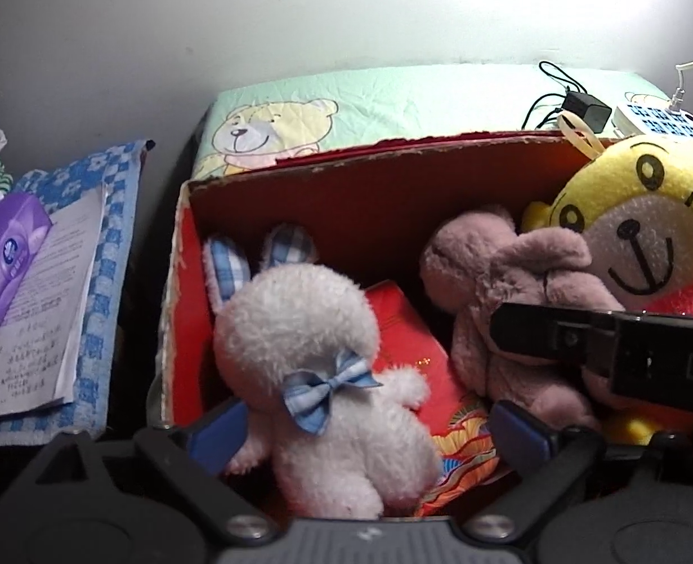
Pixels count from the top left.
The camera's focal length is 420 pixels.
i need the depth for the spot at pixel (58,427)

~26.9 centimeters

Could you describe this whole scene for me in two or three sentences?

A black gripper with blue pads reaches toward an open red box holding soft toys, including a fluffy white one with a checked bow and a yellow one with a smiling face. Behind the box is a pale green surface with a cartoon bear on it, and a black adapter and cable lie there too. To the left, papers and a purple packet rest on a blue and white patterned cloth.

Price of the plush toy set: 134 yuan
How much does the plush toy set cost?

134 yuan

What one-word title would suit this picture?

Toys

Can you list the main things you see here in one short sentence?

There are several plush toys in a red box, a black gripper, a black plug adapter with a cable, some papers and a purple packet.

